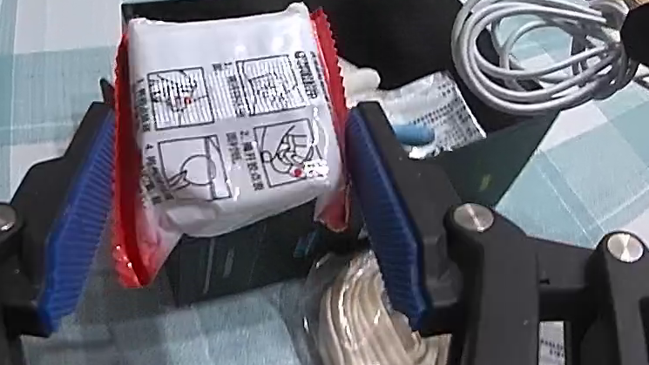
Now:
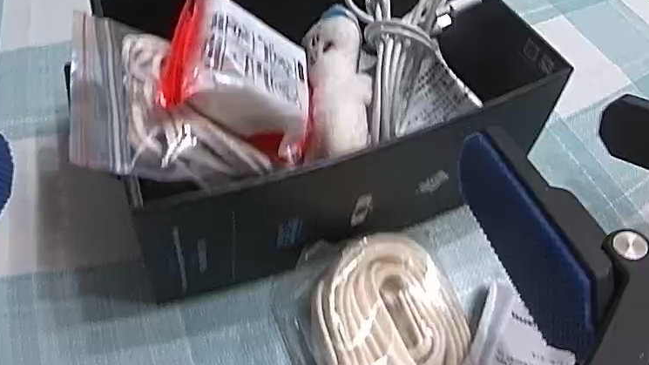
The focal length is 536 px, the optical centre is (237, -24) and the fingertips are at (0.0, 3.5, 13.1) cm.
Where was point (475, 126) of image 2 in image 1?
[480, 156]
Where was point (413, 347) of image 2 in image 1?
[410, 349]
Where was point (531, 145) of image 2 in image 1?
[518, 174]
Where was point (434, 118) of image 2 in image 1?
[445, 146]
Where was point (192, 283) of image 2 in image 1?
[212, 287]
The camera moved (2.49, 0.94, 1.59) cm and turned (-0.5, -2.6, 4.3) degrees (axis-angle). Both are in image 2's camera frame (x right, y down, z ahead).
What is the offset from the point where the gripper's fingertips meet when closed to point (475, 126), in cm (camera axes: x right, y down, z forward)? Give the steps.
Match in image 1: (480, 156)
Lens distortion: too large to triangulate
Depth ≈ 17.7 cm
Right of the camera ≈ 8.7 cm
Down from the camera ≈ 5.5 cm
Offset = (right, down, depth) - fingertips = (8.7, 5.5, 17.7) - (0.0, 3.5, 13.1) = (8.7, 2.0, 4.6) cm
Between the fingers? no
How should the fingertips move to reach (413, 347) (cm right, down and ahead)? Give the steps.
Match in image 1: (410, 349)
Lens distortion: too large to triangulate
Depth ≈ 14.8 cm
Right of the camera ≈ 6.2 cm
Down from the camera ≈ 13.1 cm
Offset = (right, down, depth) - fingertips = (6.2, 13.1, 14.8) - (0.0, 3.5, 13.1) = (6.2, 9.6, 1.7) cm
Between the fingers? no
